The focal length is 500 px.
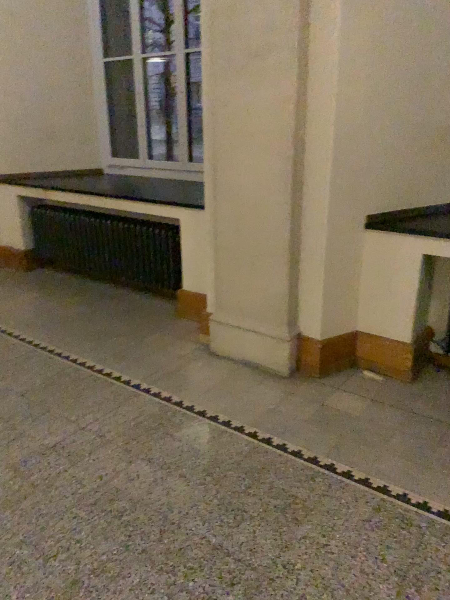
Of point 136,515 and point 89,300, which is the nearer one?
point 136,515

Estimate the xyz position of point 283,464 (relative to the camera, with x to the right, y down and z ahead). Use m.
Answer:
(0.27, 0.77, 2.26)

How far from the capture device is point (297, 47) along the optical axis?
8.16 feet

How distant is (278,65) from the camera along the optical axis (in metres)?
2.53

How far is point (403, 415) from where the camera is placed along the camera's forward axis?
2.61 metres

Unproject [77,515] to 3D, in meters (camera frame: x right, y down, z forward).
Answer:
(-0.58, 0.88, 1.97)

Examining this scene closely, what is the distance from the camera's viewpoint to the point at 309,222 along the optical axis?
110 inches

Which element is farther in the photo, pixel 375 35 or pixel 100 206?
pixel 100 206

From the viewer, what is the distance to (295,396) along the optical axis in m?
2.81

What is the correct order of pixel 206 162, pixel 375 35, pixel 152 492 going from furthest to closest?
pixel 206 162
pixel 375 35
pixel 152 492

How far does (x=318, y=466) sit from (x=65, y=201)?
3.36m

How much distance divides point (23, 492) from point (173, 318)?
1.94 meters

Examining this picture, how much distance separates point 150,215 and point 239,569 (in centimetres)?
278

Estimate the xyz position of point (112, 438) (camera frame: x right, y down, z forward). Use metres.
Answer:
(-0.55, 0.71, 2.45)

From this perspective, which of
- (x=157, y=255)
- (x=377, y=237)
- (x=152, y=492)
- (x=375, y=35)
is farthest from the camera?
(x=157, y=255)

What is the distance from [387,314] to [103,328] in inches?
79.0

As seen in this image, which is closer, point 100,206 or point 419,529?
point 419,529

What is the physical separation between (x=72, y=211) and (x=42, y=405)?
2260 millimetres

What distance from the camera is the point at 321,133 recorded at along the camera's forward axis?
2625mm

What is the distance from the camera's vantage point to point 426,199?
10.1 ft

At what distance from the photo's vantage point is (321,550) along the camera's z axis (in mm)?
1805

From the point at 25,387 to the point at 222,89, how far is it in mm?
2065

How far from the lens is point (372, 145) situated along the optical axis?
275 cm
